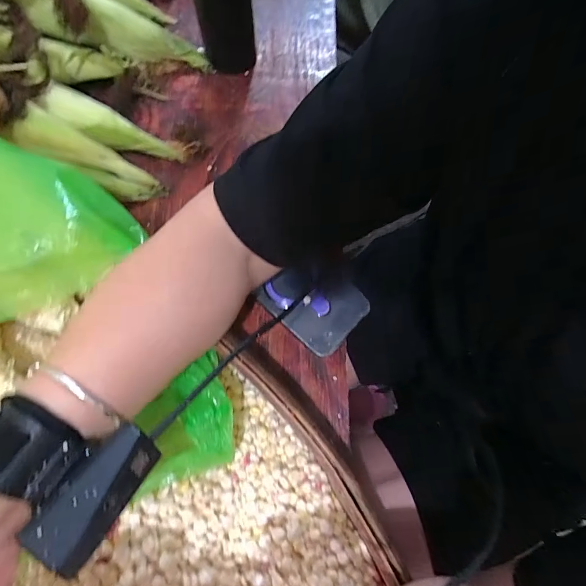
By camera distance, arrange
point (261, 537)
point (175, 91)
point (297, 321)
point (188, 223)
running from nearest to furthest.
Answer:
point (188, 223) < point (261, 537) < point (297, 321) < point (175, 91)

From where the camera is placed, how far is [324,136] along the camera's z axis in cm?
29.0

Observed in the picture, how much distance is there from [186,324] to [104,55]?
36.7cm

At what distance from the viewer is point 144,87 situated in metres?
0.444

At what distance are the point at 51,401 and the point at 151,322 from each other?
2.68 inches

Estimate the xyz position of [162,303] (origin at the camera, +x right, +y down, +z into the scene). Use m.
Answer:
(-0.085, 0.007, 0.243)

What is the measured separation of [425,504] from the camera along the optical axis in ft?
1.290

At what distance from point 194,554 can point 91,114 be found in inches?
16.79

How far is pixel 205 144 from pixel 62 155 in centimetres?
14.7

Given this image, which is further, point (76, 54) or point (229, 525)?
point (76, 54)

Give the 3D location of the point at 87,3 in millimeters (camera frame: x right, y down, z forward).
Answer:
(-219, -309, 393)

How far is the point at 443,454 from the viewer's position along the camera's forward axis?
39.8 centimetres

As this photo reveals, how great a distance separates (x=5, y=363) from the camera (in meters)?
0.255

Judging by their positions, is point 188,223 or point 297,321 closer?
point 188,223

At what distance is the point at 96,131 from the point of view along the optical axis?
1.274ft

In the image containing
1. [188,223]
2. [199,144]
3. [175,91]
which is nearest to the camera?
[188,223]

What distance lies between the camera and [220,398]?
29.3cm

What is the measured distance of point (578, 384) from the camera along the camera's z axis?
32.0 centimetres

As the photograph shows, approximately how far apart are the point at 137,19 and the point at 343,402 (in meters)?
0.496

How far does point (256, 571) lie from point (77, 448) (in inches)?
7.58

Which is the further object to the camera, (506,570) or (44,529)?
(506,570)

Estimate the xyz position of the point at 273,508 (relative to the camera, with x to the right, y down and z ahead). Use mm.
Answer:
(-16, 178, 309)

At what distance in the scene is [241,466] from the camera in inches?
12.79
